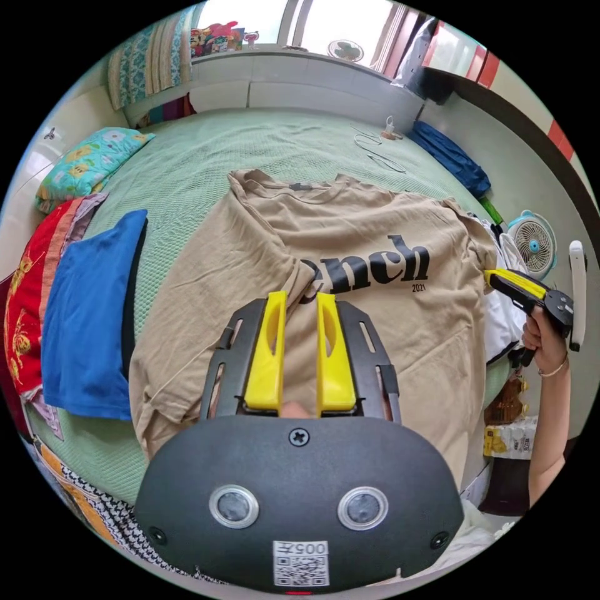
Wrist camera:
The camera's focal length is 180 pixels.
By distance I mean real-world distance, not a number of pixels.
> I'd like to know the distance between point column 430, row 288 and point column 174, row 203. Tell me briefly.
Around 0.56m, point to point.
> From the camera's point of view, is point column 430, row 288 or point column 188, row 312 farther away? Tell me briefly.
That would be point column 430, row 288.
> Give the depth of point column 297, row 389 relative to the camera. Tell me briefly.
Maybe 0.21m.
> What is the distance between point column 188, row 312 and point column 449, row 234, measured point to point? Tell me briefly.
roughly 0.51m
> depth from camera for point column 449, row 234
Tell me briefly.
It's 0.29m away.
